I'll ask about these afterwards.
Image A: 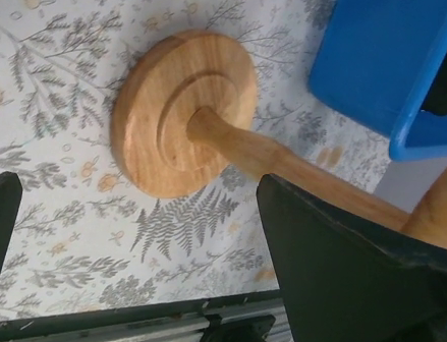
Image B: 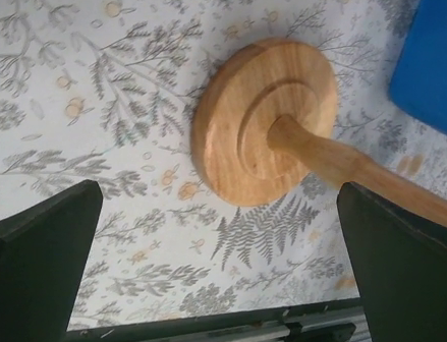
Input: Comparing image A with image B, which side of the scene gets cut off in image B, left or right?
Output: Right.
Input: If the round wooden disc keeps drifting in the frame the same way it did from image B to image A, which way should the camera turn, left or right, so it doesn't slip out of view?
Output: Left.
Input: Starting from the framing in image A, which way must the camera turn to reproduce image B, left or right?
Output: Left.
